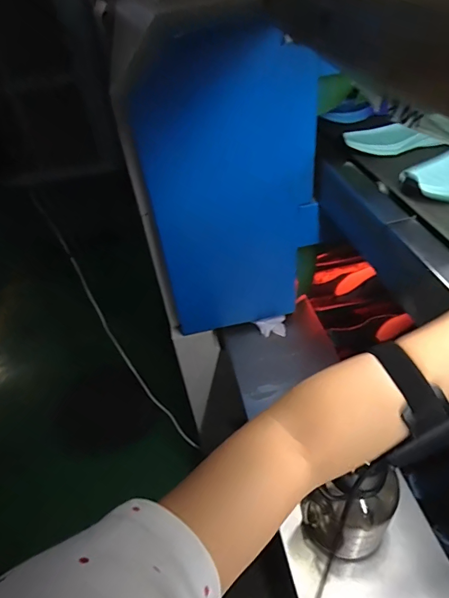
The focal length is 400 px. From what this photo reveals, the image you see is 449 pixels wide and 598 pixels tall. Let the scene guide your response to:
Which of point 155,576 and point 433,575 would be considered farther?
point 433,575

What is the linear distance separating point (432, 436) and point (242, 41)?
573 mm

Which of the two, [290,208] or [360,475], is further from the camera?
[290,208]

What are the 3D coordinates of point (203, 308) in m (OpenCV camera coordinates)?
(-0.051, 0.023, 0.993)

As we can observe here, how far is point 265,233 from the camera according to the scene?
0.874m

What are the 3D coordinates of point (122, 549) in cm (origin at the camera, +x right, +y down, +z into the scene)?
(-4.4, 10.9, 17.6)

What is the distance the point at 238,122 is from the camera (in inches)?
27.02

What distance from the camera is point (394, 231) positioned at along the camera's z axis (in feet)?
1.833

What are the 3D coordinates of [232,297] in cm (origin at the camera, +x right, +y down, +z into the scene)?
(1.9, -0.3, 98.9)

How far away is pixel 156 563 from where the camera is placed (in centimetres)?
17.6

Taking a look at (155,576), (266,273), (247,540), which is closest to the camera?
(155,576)

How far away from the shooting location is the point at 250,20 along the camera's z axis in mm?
568

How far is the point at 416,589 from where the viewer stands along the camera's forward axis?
2.009 ft

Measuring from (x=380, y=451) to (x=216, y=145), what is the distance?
1.873 feet

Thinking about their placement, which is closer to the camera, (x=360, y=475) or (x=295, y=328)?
(x=360, y=475)

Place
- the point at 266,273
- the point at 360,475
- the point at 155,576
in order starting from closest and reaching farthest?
the point at 155,576 < the point at 360,475 < the point at 266,273

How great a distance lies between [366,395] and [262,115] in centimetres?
54.8

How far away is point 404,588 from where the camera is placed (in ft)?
2.031

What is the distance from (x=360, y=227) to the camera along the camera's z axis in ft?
2.137

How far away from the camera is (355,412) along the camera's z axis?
0.961ft

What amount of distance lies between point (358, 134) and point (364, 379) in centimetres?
58.0

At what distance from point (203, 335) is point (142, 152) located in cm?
49.7

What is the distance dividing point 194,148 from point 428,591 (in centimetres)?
79.2
